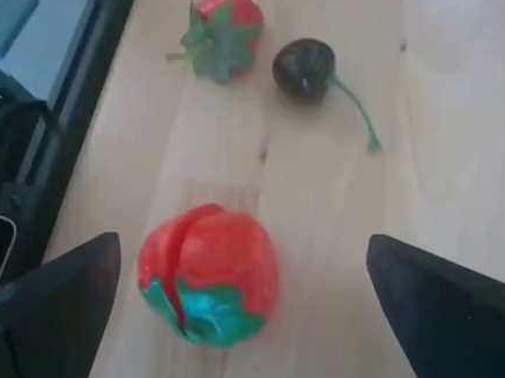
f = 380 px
Which is closest to the gripper fingers — the stem at (374, 146) or the red strawberry at (221, 37)? The stem.
